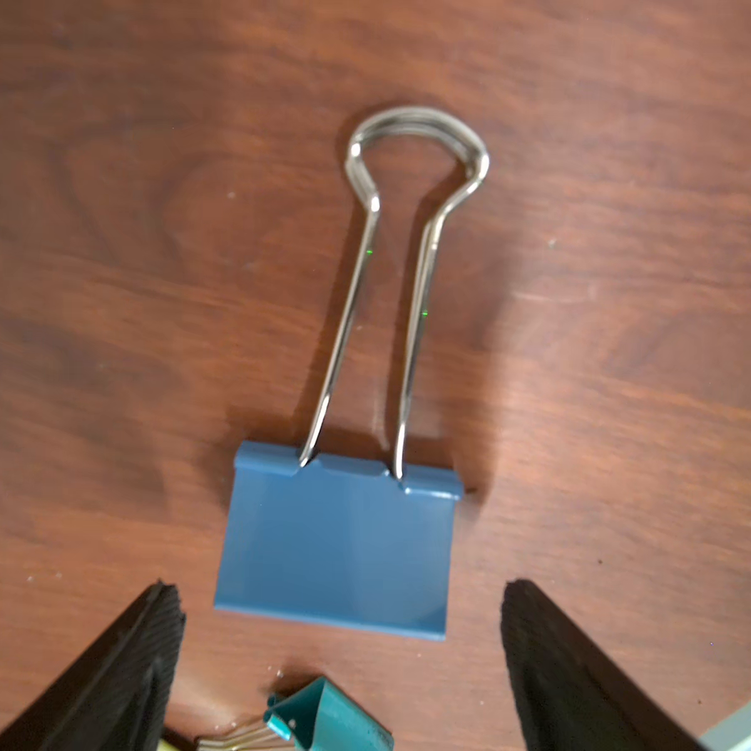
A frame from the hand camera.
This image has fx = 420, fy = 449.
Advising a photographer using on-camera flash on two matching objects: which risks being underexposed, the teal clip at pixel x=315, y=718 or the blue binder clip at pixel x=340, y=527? the teal clip
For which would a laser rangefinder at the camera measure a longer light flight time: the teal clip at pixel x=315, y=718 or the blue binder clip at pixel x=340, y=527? the teal clip
